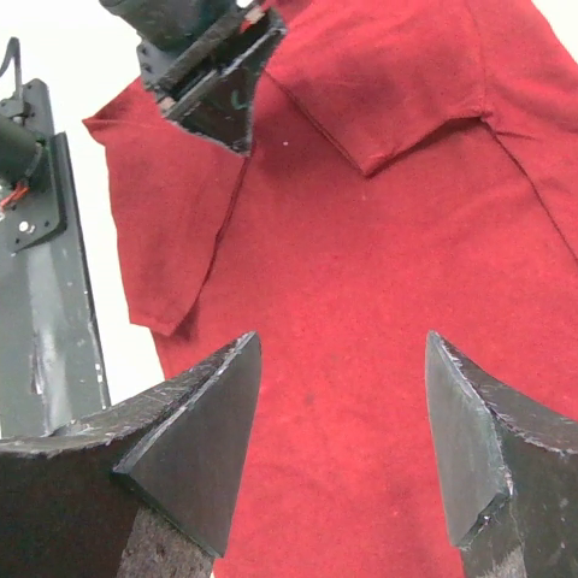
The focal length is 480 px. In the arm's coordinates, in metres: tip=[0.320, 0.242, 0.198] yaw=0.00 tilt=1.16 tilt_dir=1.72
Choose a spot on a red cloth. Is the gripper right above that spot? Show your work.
Red cloth: pixel (442, 180)
Spot straight below the gripper: (437, 380)
Offset right in the picture ~ 0.009 m
Offset up in the picture ~ 0.143 m
Picture right, in the arm's axes = (cos(yaw), sin(yaw)) = (cos(0.00), sin(0.00)) = (1.000, 0.000)
Picture up, in the arm's axes = (-sin(yaw), cos(yaw)) = (0.000, 1.000)
Move = offset right * picture right + offset up * picture up = 0.009 * (1.000, 0.000) + 0.143 * (0.000, 1.000) = (0.009, 0.143) m
Target = tip + move = (0.320, 0.242) + (0.009, 0.143) = (0.329, 0.385) m
Distance to move = sqrt(0.009**2 + 0.143**2) = 0.143 m
Lined up (within 0.02 m)? 0.143 >= 0.02, so no
